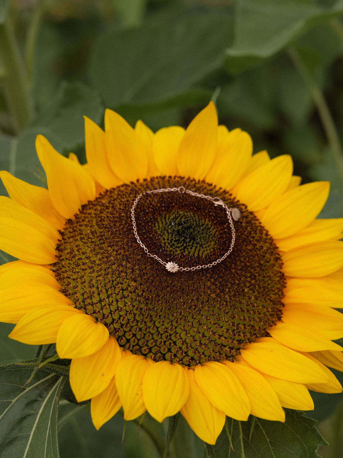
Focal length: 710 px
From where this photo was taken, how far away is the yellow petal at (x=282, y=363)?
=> 36.4 cm.
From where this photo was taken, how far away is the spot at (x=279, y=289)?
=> 41.0 cm.
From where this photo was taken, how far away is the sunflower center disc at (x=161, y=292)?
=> 37.9 cm.
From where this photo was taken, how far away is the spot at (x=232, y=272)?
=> 39.9 cm.
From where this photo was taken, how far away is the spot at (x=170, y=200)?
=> 42.4 cm.
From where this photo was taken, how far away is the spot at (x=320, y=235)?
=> 42.4 cm.
